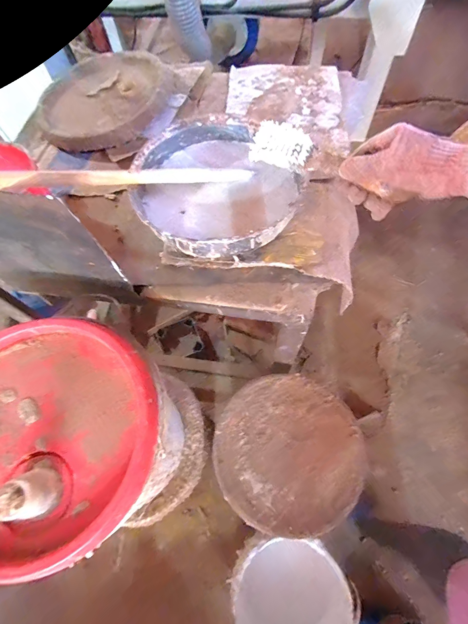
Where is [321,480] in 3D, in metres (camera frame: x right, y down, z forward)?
(0.186, 0.357, 0.675)

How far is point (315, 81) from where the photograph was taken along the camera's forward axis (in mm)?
702

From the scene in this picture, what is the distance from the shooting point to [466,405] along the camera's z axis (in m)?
1.06

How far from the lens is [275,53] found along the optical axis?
1815 mm

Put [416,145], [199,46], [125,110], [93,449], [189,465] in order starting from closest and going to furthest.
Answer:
[416,145] → [93,449] → [125,110] → [189,465] → [199,46]

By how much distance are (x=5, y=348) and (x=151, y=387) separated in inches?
8.52

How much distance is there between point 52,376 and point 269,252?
14.33 inches

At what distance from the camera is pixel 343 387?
109.2 cm

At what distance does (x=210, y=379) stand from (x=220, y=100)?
2.794 ft

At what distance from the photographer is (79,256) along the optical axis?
425 millimetres

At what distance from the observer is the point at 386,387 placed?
1.09 m

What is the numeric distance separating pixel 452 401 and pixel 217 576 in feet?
3.02

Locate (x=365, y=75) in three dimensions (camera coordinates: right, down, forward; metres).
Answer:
(0.460, -0.827, 1.112)

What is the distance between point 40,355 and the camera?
1.418 feet

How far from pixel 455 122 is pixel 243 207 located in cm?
167.1

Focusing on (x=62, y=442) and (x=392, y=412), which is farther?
(x=392, y=412)

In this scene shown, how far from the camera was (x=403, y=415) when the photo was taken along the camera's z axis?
41.61 inches

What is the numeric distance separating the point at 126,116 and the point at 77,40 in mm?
1895

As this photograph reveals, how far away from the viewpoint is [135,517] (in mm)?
661

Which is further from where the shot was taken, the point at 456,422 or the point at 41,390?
the point at 456,422

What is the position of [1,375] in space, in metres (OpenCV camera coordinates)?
(-0.310, 0.085, 0.424)

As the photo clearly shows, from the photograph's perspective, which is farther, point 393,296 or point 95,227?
point 393,296

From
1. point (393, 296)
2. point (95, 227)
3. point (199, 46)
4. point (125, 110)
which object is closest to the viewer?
point (95, 227)
